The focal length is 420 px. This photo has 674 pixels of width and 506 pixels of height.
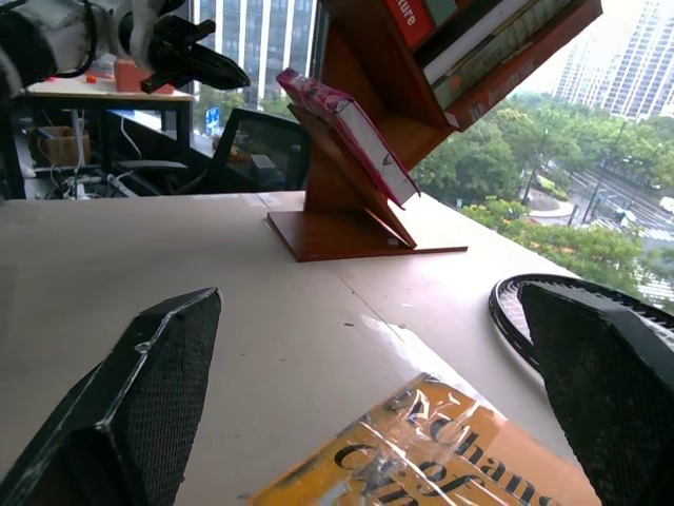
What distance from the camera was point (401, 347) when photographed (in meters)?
0.401

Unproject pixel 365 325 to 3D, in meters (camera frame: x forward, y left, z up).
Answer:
(0.429, -0.035, -0.074)

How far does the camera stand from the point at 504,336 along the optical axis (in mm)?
422

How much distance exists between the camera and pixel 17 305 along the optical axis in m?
0.397

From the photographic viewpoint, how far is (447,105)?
0.504 m

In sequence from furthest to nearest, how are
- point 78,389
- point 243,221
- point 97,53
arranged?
1. point 243,221
2. point 97,53
3. point 78,389

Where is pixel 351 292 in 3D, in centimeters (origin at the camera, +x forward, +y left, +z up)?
(48.6, -2.2, -4.6)

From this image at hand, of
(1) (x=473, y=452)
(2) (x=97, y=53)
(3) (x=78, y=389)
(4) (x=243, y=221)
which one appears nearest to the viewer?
(3) (x=78, y=389)

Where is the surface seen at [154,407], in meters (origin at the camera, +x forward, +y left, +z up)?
(0.067, 0.029, -0.025)

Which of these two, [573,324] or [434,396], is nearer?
[573,324]

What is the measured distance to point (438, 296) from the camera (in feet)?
1.630

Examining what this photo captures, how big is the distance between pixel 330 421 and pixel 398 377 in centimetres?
8.0

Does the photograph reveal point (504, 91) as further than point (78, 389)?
Yes

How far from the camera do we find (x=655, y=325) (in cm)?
46.9

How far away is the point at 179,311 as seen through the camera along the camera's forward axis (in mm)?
80

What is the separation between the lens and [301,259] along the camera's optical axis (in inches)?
21.21

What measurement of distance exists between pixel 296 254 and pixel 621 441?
485mm

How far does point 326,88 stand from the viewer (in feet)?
1.501

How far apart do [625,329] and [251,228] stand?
578 mm

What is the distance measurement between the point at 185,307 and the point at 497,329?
424 mm

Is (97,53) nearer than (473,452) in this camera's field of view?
No

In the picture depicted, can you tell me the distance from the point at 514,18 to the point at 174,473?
0.514 m

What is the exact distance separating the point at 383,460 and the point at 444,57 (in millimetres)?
412
